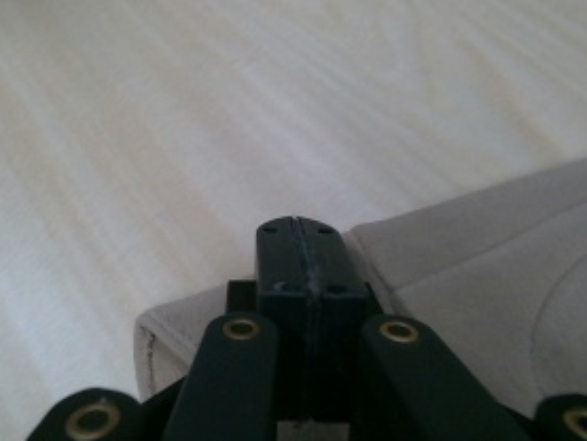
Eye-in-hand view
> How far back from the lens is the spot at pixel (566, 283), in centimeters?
9.7 centimeters.
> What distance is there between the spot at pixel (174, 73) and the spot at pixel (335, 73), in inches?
2.0 inches.
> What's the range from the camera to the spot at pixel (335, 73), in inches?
5.6 inches.
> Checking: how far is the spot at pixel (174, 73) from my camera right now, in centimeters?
14.2 centimeters.
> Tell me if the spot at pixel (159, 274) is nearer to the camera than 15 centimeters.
Yes.
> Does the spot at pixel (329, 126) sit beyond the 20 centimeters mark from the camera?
No.
